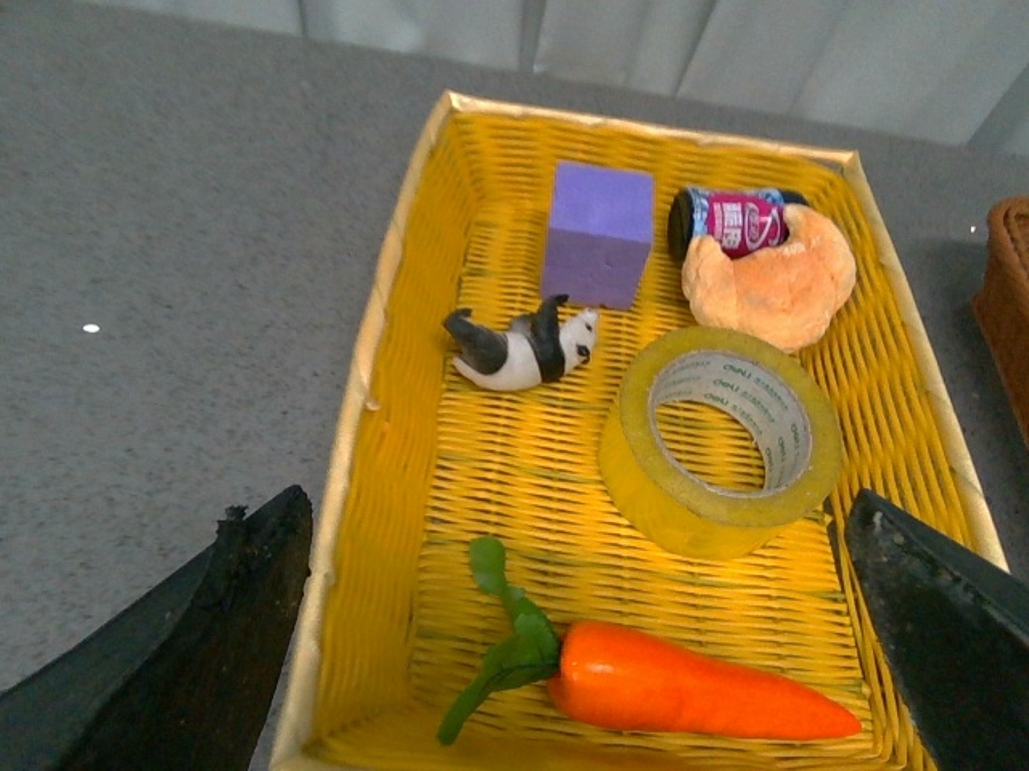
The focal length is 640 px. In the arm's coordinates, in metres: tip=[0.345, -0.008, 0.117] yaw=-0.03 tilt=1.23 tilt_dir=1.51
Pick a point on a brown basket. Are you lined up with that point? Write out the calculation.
Brown basket: at (1002, 304)
Going straight down, the gripper lands at: (494, 750)
Gap right in the image ~ 0.308 m
Gap up in the image ~ 0.248 m
Image right, in the arm's axes = (cos(yaw), sin(yaw)) = (cos(-0.03), sin(-0.03)) = (1.000, -0.030)
Image up, in the arm's axes = (-sin(yaw), cos(yaw)) = (0.030, 1.000)
Move = gap right * image right + gap up * image up = 0.308 * (1.000, -0.030) + 0.248 * (0.030, 1.000) = (0.315, 0.239) m
Target = tip + move = (0.345, -0.008) + (0.315, 0.239) = (0.660, 0.231) m
Distance to move = sqrt(0.315**2 + 0.239**2) = 0.395 m
Lined up (within 0.02 m)? 0.395 >= 0.02, so no
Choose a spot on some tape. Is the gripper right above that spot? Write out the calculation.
Tape: at (727, 370)
Going straight down, the gripper lands at: (494, 750)
Gap right in the image ~ 0.116 m
Gap up in the image ~ 0.176 m
Image right, in the arm's axes = (cos(yaw), sin(yaw)) = (cos(-0.03), sin(-0.03)) = (1.000, -0.030)
Image up, in the arm's axes = (-sin(yaw), cos(yaw)) = (0.030, 1.000)
Move = gap right * image right + gap up * image up = 0.116 * (1.000, -0.030) + 0.176 * (0.030, 1.000) = (0.121, 0.173) m
Target = tip + move = (0.345, -0.008) + (0.121, 0.173) = (0.466, 0.165) m
Distance to move = sqrt(0.121**2 + 0.173**2) = 0.211 m
Lined up (within 0.02 m)? 0.211 >= 0.02, so no
